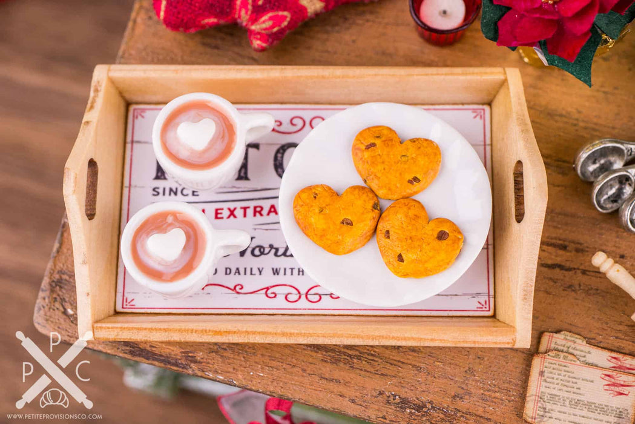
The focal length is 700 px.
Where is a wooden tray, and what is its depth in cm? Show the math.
Pixel: (307, 88)
Opposite edges: (67, 198), (543, 202)
Span in the image = √((543 - 67)² + (202 - 198)²) = 476 px
Physical span ≈ 5.8 cm
Depth = focal length · physical span / span in the image = 700 · 5.8 / 476 = 8.5 cm
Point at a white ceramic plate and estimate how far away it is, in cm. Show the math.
Pixel: (437, 200)
Opposite edges: (281, 221), (489, 183)
Span in the image = √((489 - 281)² + (221 - 183)²) = 211 px
Physical span ≈ 2.5 cm
Depth = focal length · physical span / span in the image = 700 · 2.5 / 211 = 8.3 cm
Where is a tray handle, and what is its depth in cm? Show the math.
Pixel: (516, 207)
Opposite edges: (514, 69), (518, 346)
Span in the image = √((518 - 514)² + (346 - 69)²) = 277 px
Physical span ≈ 3.2 cm
Depth = focal length · physical span / span in the image = 700 · 3.2 / 277 = 8.1 cm
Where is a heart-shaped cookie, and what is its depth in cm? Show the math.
Pixel: (395, 162)
Opposite edges: (352, 149), (436, 175)
Span in the image = √((436 - 352)² + (175 - 149)²) = 88 px
Physical span ≈ 1.0 cm
Depth = focal length · physical span / span in the image = 700 · 1.0 / 88 = 8.0 cm
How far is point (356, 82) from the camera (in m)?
0.087
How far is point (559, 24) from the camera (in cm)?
7.6
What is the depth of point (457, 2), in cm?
8.9
